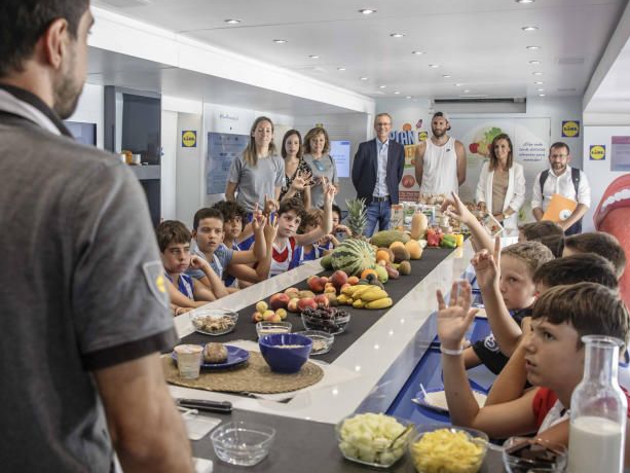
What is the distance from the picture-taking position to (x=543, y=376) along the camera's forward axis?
5.97 ft

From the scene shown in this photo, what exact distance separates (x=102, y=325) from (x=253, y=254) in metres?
4.17

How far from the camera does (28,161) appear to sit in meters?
0.86

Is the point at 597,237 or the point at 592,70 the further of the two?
the point at 592,70

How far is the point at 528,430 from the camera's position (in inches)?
83.9

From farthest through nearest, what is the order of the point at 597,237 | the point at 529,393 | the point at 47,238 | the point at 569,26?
the point at 569,26
the point at 597,237
the point at 529,393
the point at 47,238

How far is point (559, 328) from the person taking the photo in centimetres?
182

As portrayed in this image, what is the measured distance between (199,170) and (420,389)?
765cm

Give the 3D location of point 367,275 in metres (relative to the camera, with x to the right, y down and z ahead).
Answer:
(0.26, 0.20, 3.79)

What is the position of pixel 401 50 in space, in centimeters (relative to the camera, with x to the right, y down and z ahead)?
(88, -192, 773)

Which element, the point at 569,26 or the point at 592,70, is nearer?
the point at 569,26

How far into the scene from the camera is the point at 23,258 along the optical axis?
0.84m

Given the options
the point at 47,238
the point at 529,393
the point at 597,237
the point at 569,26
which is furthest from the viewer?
the point at 569,26

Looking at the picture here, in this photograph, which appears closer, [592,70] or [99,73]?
[99,73]

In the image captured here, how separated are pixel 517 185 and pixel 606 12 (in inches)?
118

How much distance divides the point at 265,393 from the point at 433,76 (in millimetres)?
8699

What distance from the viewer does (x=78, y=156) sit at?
34.2 inches

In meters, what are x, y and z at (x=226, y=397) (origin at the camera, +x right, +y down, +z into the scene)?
(-0.24, 0.43, 1.96)

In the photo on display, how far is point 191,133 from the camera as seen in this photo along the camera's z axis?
1024 centimetres

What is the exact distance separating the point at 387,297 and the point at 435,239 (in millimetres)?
2641

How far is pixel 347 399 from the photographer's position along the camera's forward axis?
2015 millimetres

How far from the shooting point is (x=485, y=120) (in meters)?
13.0

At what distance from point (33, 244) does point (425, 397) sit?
7.46 ft
